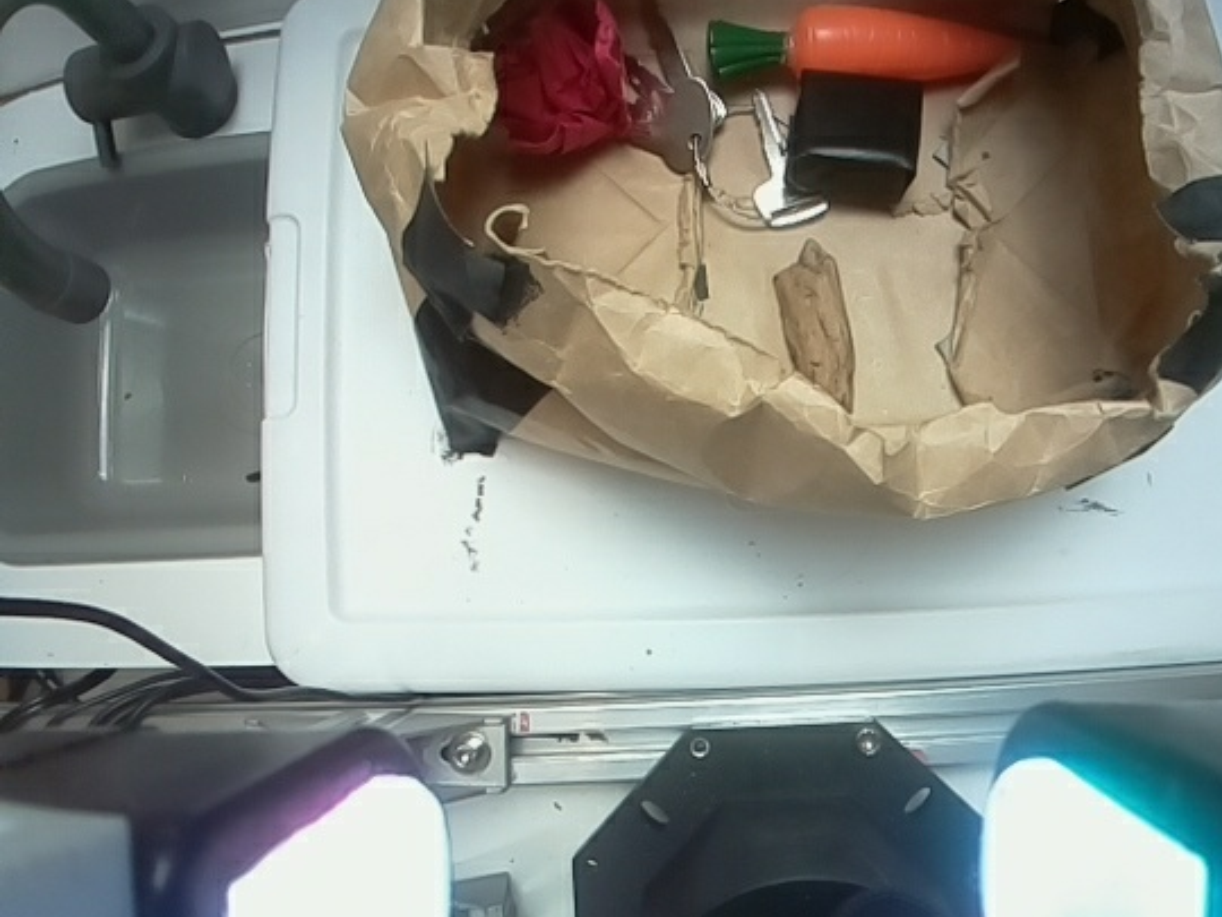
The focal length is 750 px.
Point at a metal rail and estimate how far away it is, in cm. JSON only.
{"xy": [657, 716], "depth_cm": 28.5}
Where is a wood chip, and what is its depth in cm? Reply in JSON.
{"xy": [815, 329], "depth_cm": 28.5}
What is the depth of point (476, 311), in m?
0.175
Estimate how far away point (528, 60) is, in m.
0.252
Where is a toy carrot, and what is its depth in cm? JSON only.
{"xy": [870, 46], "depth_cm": 27.8}
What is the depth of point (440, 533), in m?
0.292
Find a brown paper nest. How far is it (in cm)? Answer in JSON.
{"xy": [750, 444], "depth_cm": 17.8}
